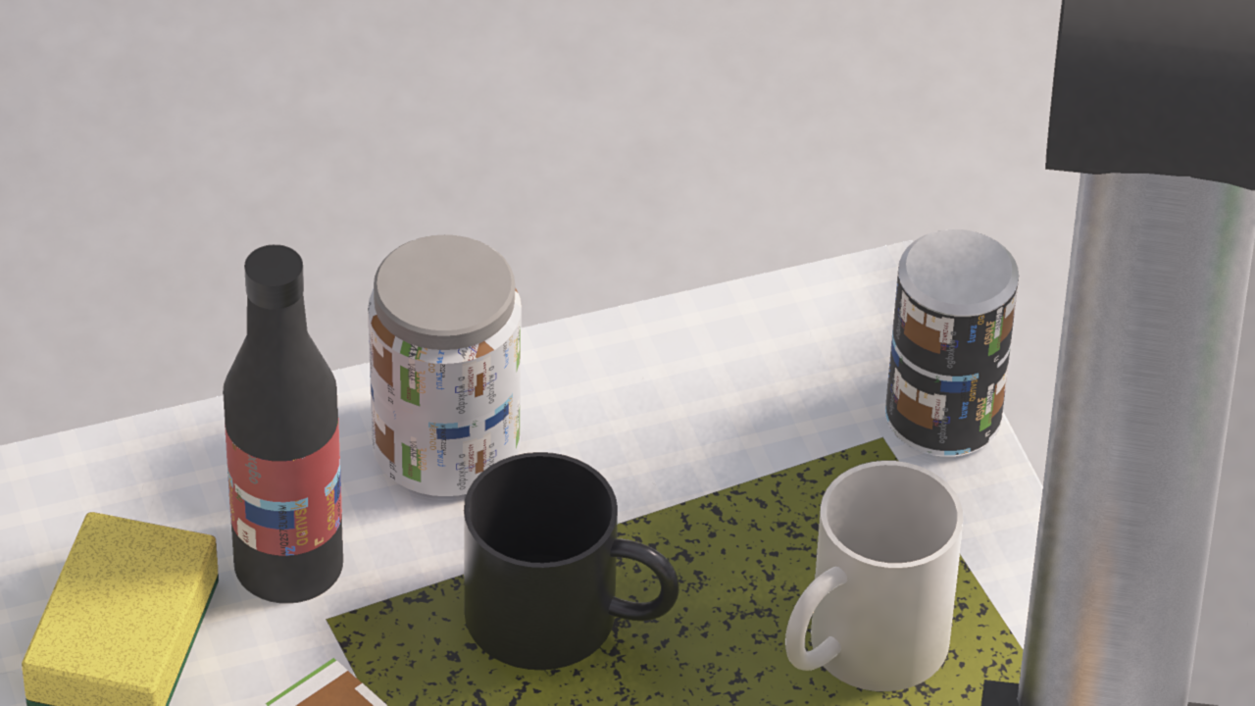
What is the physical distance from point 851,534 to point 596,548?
0.15 meters

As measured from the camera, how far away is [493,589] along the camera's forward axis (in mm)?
2407

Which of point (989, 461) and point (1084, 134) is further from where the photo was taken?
point (989, 461)

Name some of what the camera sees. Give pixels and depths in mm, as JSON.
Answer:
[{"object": "bottle", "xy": [282, 441], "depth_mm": 2377}, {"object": "sponge", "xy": [121, 615], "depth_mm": 2416}]

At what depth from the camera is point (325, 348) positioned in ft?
11.52

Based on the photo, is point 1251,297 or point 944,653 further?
point 1251,297

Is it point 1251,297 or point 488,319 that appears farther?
point 1251,297

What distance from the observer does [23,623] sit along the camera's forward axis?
245.9 centimetres

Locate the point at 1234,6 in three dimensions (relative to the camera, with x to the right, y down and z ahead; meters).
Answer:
(0.267, -0.152, 2.004)

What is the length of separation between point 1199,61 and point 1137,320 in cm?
13.9

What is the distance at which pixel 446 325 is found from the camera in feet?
7.99

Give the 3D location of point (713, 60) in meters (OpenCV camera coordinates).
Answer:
(0.071, -0.241, 3.746)

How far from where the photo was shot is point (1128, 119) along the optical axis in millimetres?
2011

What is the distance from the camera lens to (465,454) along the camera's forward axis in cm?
249.7

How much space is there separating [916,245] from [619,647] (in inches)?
10.83

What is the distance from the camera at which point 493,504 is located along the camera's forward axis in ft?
8.04

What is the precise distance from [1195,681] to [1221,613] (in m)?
0.09

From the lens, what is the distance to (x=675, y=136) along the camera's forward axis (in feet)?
12.08
